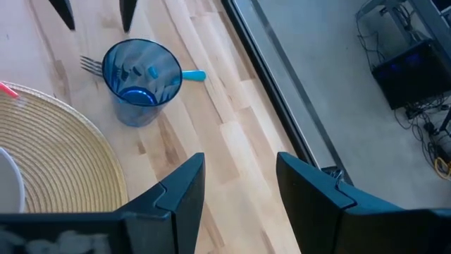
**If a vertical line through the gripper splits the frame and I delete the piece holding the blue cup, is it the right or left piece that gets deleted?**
left

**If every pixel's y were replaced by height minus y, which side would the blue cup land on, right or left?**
left

